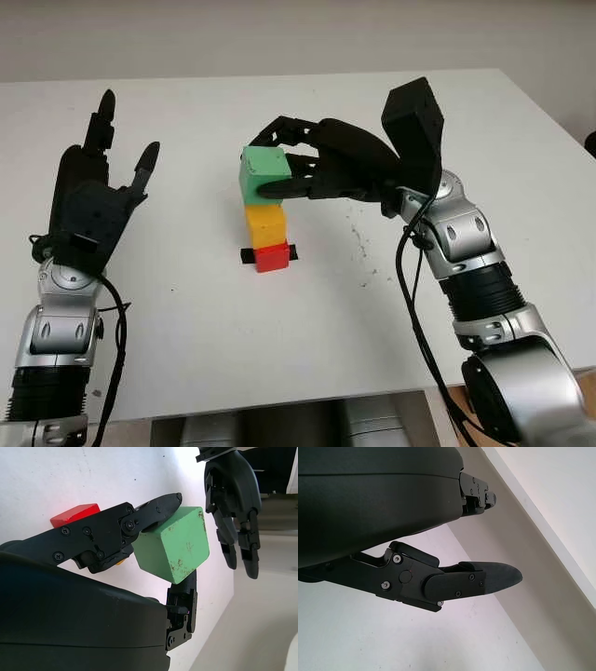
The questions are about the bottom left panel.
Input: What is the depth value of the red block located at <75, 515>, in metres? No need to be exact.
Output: 0.21 metres.
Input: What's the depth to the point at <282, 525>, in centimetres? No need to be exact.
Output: 216 centimetres.
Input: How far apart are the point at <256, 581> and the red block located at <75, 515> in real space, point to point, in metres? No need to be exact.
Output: 1.41 metres.
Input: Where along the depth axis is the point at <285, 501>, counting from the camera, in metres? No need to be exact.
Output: 2.44 metres.
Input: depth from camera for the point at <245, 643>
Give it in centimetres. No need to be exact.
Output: 96 centimetres.
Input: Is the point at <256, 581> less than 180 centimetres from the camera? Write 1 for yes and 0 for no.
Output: 1
